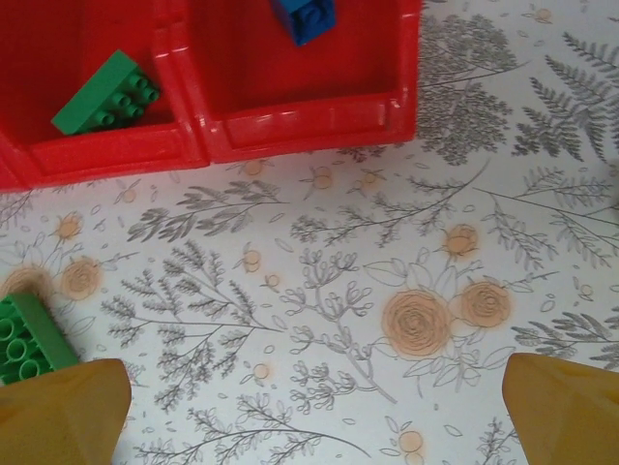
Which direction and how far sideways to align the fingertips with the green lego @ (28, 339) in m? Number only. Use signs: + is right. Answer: -0.18
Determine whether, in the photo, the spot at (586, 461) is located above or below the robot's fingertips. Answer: below
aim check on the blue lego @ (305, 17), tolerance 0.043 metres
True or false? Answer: false
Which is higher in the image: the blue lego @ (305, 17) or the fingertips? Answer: the blue lego @ (305, 17)
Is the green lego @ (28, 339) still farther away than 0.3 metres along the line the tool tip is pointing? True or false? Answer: false
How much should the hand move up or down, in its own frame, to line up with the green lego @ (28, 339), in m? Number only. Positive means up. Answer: -0.09
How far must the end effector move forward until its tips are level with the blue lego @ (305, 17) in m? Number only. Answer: 0.21
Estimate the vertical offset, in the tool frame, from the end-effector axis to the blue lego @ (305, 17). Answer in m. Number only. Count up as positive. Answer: 0.09
